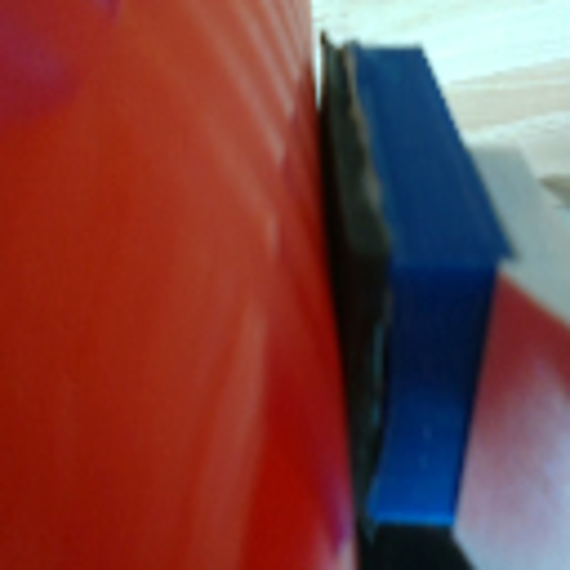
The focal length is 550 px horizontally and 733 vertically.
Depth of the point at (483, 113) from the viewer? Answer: 43.7 centimetres
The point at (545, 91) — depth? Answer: 42.2 centimetres
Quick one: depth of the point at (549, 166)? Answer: 45.6 centimetres
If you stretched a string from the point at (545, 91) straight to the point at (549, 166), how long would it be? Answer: 5.4 centimetres
